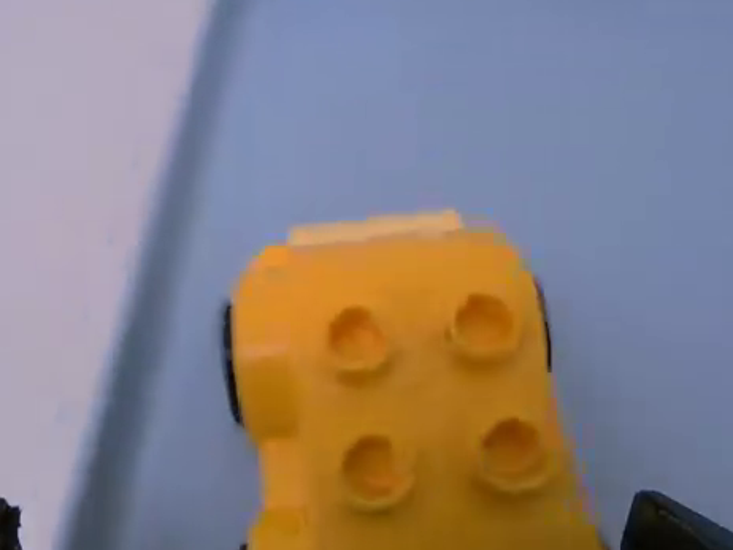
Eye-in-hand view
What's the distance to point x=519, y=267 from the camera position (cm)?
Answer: It's roughly 9.8 centimetres from the lens.
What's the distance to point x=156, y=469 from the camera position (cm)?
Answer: It's roughly 13.7 centimetres from the lens.
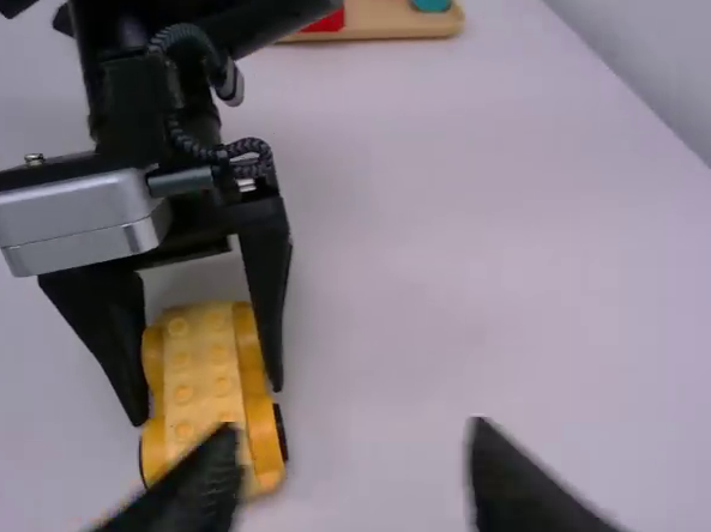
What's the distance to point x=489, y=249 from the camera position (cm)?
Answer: It's roughly 32.0 centimetres from the lens.
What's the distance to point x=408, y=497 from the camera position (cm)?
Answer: It's roughly 22.1 centimetres from the lens.
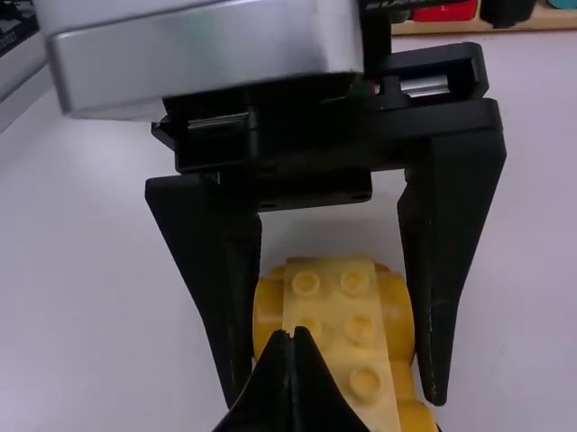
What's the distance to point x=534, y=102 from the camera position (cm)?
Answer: It's roughly 24.8 centimetres from the lens.
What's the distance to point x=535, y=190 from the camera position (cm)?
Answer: It's roughly 19.2 centimetres from the lens.
